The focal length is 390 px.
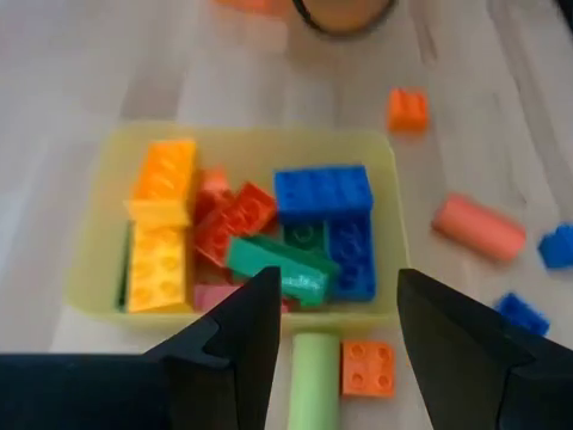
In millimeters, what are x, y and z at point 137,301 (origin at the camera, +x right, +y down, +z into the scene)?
(-80, 47, 210)

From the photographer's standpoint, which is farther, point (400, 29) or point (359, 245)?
point (400, 29)

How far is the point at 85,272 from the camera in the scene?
21.8 cm

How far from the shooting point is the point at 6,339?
24.4 centimetres

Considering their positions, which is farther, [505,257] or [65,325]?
[505,257]

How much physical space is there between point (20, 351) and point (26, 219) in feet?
0.32

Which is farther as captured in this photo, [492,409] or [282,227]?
[282,227]

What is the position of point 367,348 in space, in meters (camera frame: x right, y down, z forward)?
(0.049, 0.080, 0.231)

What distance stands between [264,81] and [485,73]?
23.0 cm

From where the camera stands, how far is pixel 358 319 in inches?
9.32

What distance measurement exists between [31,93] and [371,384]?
0.36 metres

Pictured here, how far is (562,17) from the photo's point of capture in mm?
454

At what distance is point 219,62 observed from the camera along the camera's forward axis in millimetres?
378

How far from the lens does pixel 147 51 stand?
38.0 centimetres

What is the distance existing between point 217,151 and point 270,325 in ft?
0.65

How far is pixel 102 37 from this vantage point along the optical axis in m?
0.38

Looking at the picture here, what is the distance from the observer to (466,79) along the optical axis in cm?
39.0
